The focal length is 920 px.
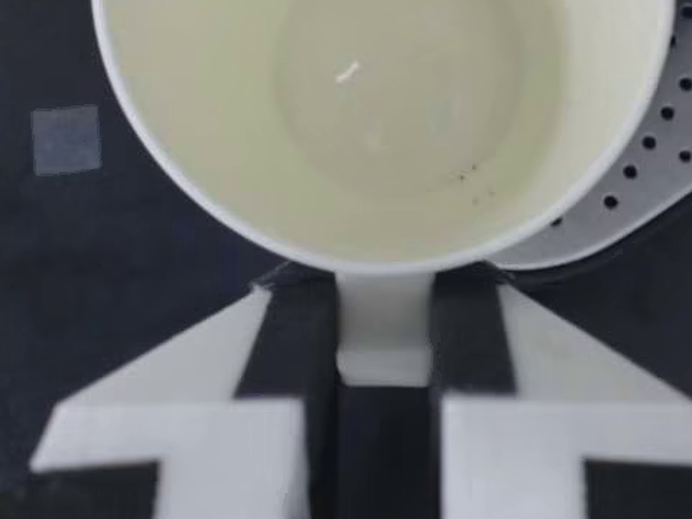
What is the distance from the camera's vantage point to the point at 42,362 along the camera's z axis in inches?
10.08

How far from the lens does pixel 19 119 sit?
267 mm

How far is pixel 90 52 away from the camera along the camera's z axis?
26.9 cm

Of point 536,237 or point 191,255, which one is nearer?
point 536,237

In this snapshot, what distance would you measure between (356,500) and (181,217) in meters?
0.092

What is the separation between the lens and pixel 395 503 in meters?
0.243

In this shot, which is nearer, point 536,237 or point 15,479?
point 536,237

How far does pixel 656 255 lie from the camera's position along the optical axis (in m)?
0.250

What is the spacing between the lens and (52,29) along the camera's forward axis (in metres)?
0.270

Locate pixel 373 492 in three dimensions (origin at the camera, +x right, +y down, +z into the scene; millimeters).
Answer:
(7, 62, 244)

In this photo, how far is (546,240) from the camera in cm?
22.0

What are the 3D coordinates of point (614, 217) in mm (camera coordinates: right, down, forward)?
(65, -10, 220)

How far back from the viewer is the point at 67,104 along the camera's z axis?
0.875 ft

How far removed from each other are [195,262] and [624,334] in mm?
119

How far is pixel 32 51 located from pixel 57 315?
0.254 ft

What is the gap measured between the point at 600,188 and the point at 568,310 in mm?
42

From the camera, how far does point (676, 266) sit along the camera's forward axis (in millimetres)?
249

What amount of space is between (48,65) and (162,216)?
56mm

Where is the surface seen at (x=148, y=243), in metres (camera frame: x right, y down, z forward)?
(-0.055, -0.004, 0.259)
